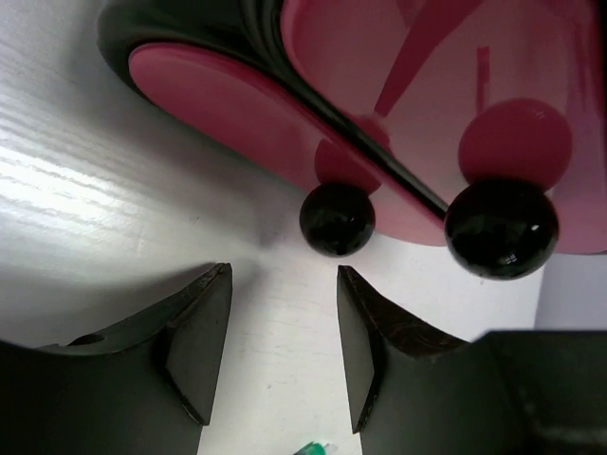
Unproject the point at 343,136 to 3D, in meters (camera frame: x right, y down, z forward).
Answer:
(0.013, -0.026, 0.102)

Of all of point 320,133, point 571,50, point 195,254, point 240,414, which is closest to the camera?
point 571,50

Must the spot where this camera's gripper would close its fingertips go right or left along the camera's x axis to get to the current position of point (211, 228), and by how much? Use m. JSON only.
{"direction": "left", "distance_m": 0.028}

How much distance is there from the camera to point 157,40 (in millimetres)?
83

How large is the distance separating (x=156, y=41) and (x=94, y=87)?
1.60 inches

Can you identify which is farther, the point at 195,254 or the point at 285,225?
the point at 285,225

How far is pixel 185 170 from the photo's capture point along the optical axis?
0.137 meters

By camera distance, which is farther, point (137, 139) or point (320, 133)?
point (137, 139)

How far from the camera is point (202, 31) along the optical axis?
0.076 m

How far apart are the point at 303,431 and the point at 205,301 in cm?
13.7

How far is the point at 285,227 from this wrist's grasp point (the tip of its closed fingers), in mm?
34

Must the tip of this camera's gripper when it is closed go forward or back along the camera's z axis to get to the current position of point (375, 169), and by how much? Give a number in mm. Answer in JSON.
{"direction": "back", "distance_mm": 33}

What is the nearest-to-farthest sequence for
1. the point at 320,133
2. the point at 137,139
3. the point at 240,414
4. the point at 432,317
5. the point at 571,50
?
the point at 571,50 < the point at 320,133 < the point at 137,139 < the point at 240,414 < the point at 432,317

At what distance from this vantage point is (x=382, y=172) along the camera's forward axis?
0.391ft

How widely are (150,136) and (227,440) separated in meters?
0.133

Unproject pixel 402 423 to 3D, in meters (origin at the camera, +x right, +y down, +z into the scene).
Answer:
(0.018, 0.033, 0.064)

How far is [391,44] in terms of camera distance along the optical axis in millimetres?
64

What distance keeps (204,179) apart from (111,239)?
0.132 feet

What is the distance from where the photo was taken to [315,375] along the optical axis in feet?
0.684

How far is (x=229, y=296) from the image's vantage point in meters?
0.145

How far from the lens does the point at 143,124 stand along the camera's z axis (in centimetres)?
12.3

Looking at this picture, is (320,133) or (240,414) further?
(240,414)

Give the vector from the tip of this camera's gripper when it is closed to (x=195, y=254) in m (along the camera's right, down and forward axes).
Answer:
(-0.034, -0.008, -0.006)

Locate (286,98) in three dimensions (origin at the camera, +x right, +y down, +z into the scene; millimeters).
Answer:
(-2, -32, 88)

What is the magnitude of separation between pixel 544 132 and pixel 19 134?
13.0cm

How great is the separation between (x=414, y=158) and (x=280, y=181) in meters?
0.079

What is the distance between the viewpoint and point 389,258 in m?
0.256
